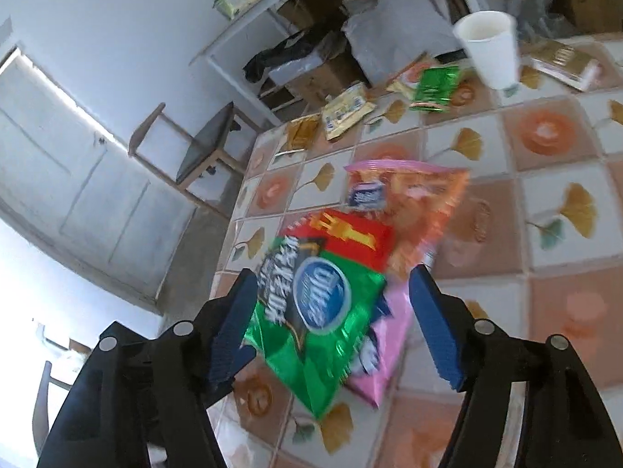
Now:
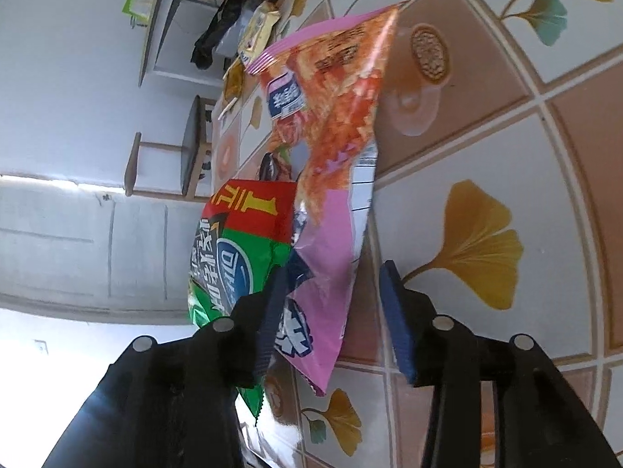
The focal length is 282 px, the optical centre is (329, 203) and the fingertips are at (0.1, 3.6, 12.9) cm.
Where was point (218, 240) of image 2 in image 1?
[311, 258]
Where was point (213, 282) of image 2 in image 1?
[282, 294]
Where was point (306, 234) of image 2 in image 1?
[393, 286]
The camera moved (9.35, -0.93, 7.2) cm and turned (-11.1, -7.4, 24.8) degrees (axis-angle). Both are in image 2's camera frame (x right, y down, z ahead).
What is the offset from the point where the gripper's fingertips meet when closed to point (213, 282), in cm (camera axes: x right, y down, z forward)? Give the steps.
Same point in image 1: (282, 294)
Lens distortion: too large to triangulate
Depth by eye ~ 16.5 cm
Right of the camera ~ -7.4 cm
Down from the camera ~ 5.1 cm
Offset = (right, down, depth) - fingertips = (-7.4, 5.1, 16.5) - (0.1, 3.6, 12.9) = (-7.5, 1.5, 3.6) cm
Would the fingertips close on that exact spot? no
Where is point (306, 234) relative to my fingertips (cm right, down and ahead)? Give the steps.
Same point in image 1: (393, 286)
Lens distortion: small
With the camera's turn undone = (393, 286) rotated by (11.1, 7.4, -24.8) degrees = (448, 191)
Shift in x = 448 - 306 = 142 px
Pixels from centre = 448 - 329 = 119 px
Depth = (focal length * move right - pixels from centre * move ahead) / shift = (282 * 9.35 - 119 * 7.2) / 142 = (2636.7 - 856.8) / 142 = 1779.9 / 142 = 12.5 cm
Right of the camera = (x - centre x) * depth / focal length = (306 - 329) * 12.5 / 282 = -1.0 cm
Down from the camera = (y - centre y) * depth / focal length = (234 - 203) * 12.5 / 282 = 1.4 cm
Offset = (right, down, depth) - fingertips = (-1.0, 1.4, 12.5) - (0.1, 3.6, 12.9) = (-1.1, -2.2, -0.4) cm
Would the fingertips close on that exact spot? no
